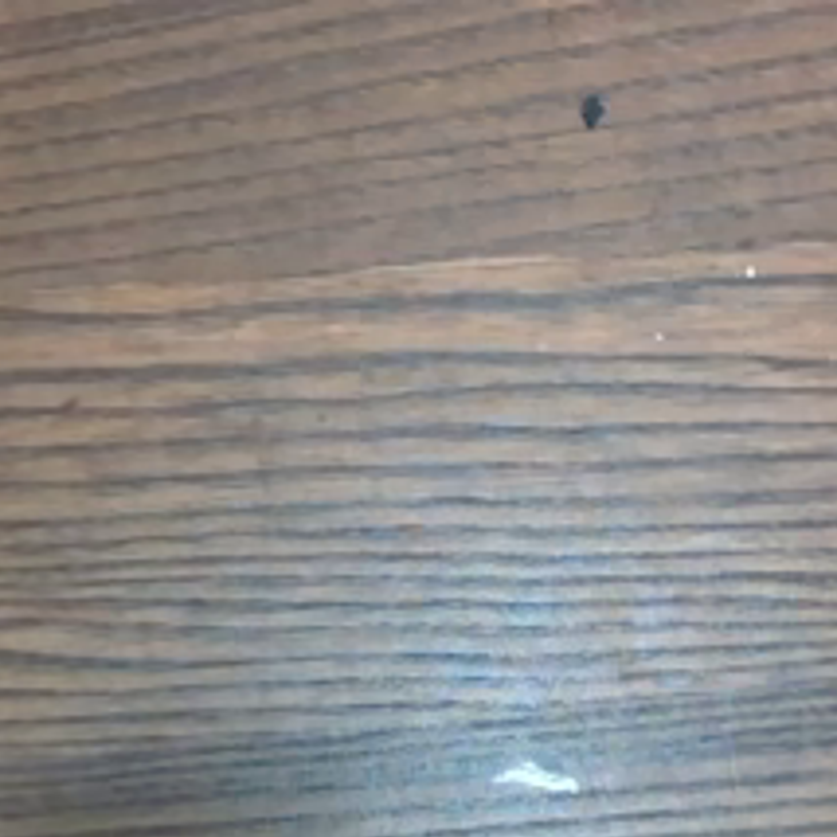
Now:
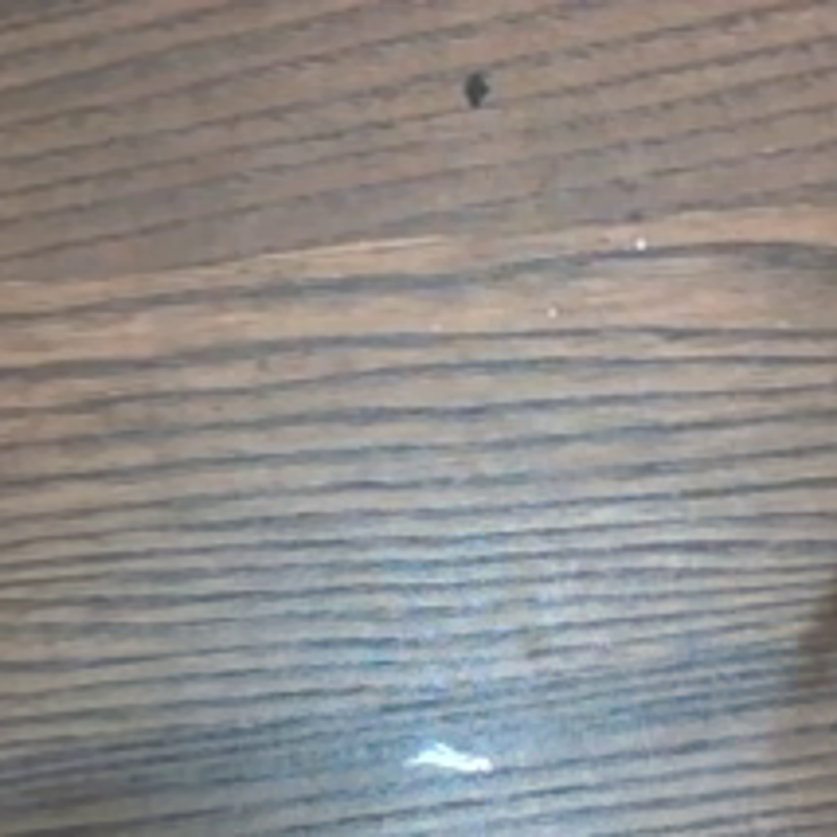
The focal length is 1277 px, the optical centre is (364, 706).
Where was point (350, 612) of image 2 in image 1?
[444, 626]
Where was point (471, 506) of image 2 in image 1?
[569, 526]
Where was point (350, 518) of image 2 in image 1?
[448, 532]
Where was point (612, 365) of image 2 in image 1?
[716, 392]
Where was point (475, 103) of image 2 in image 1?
[590, 124]
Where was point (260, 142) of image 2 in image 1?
[374, 155]
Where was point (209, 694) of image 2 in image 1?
[301, 701]
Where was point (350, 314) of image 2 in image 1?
[456, 330]
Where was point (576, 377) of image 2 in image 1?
[680, 402]
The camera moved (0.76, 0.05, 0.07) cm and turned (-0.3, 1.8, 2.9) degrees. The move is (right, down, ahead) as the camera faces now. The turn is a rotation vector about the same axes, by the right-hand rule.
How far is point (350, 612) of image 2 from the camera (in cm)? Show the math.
Same point in image 1: (444, 626)
Lens distortion: small
Without the rotation = (444, 626) rotated by (0.3, -1.8, -2.9) degrees = (400, 616)
Parallax in x = 400 − 350 = 50 px
Pixels from centre = 400 − 364 = 36 px
Depth = (focal length × move right − pixels from centre × move ahead) / parallax = (1277 × 0.76 − 36 × 0.07) / 50 = (970.52 − 2.52) / 50 = 968 / 50 = 19.4 cm
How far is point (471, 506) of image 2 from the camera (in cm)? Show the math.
Same point in image 1: (569, 526)
Lens distortion: small
Without the rotation = (569, 526) rotated by (0.3, -1.8, -2.9) degrees = (519, 511)
Parallax in x = 519 − 471 = 48 px
Pixels from centre = 519 − 364 = 155 px
Depth = (focal length × move right − pixels from centre × move ahead) / parallax = (1277 × 0.76 − 155 × 0.07) / 48 = (970.52 − 10.85) / 48 = 959.67 / 48 = 20.0 cm
